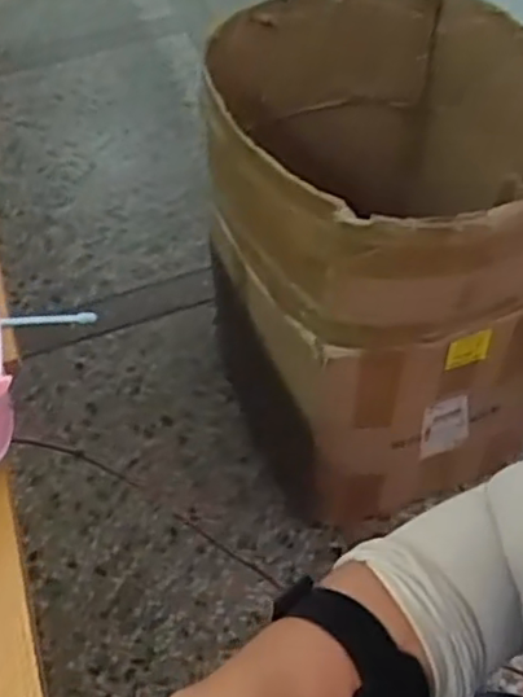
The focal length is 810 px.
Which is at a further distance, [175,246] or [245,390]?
[175,246]

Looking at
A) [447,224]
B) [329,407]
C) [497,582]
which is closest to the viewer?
[497,582]

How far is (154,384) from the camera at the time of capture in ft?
4.646

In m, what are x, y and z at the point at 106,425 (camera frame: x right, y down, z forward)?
(-0.261, 0.130, 1.358)

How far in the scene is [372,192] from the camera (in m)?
1.282

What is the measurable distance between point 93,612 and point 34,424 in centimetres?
37.1

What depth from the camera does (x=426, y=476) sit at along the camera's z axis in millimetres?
1227

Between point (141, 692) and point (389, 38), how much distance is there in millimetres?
943

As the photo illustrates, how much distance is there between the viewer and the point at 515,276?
36.45 inches

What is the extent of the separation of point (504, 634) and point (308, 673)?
101mm

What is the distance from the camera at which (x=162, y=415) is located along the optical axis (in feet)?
4.486

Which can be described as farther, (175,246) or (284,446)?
(175,246)

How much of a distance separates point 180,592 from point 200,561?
0.178ft

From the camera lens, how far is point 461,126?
115.7 cm

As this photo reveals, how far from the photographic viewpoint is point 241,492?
4.184ft

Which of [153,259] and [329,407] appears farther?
[153,259]

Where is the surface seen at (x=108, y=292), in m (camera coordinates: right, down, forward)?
(-0.292, -0.106, 1.550)

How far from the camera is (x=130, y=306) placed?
5.013 ft

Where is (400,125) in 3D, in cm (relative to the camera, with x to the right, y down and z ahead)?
(20.5, -32.8, 124.8)

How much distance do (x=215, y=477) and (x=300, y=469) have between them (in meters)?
0.145

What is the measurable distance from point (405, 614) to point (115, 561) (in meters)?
0.942

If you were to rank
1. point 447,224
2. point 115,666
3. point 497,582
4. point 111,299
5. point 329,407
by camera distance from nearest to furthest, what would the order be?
point 497,582 < point 447,224 < point 329,407 < point 115,666 < point 111,299

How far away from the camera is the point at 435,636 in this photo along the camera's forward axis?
340mm
